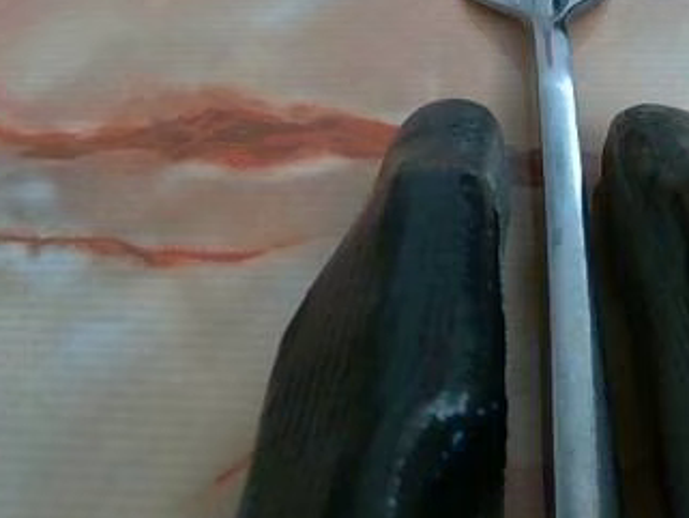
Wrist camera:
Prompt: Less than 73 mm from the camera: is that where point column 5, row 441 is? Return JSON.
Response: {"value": false}

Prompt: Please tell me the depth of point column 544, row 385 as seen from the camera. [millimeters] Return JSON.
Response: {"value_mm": 91}

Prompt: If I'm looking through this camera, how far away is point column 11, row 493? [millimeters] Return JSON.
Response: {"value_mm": 96}

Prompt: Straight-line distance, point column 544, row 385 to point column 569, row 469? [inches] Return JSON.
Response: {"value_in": 0.5}

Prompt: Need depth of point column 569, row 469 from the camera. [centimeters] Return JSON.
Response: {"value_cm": 8.1}

